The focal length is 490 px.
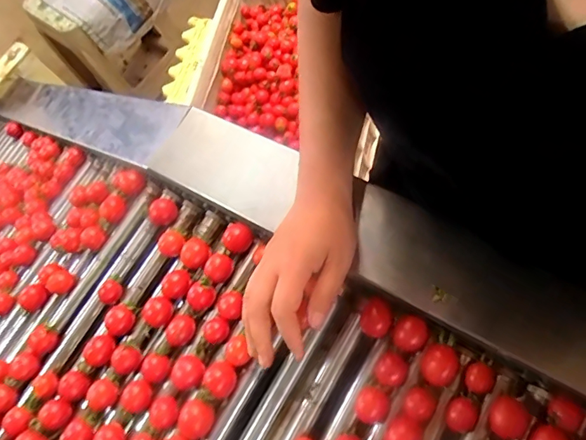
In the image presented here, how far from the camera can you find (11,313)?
23.10 inches

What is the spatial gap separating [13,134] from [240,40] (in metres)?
0.47

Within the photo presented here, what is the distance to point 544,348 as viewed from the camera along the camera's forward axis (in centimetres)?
37.9

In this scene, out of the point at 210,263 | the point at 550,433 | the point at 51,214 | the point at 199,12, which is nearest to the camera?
the point at 550,433

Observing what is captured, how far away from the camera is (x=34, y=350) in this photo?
509mm

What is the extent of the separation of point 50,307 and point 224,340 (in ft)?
0.73

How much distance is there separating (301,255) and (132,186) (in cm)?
26.6

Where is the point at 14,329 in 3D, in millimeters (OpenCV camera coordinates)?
(-313, 123, 574)

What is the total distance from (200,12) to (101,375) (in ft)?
5.43

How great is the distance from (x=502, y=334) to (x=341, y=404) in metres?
0.15

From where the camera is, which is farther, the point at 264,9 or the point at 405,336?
the point at 264,9

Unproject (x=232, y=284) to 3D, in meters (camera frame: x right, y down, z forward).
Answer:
(-0.059, 0.063, 0.488)

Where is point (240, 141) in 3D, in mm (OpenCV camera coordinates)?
(-59, -90, 562)

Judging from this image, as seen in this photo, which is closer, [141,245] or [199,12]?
[141,245]

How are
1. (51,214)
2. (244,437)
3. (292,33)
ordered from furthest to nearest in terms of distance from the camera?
(292,33) → (51,214) → (244,437)

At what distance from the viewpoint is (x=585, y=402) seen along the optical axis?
14.38 inches

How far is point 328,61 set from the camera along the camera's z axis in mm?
432

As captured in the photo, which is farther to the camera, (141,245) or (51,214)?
(51,214)

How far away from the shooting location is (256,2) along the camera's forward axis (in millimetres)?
1063

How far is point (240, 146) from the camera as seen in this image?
56.2 cm

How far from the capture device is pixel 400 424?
1.282 feet

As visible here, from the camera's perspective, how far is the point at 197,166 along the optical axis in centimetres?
54.1

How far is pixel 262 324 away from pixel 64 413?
231 millimetres
